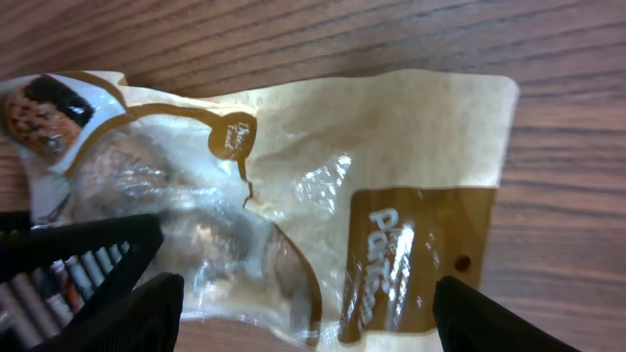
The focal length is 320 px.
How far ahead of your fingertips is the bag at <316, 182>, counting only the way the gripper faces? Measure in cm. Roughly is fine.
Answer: 6 cm
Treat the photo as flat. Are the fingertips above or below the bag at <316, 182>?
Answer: below
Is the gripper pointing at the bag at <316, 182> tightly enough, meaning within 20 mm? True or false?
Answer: true
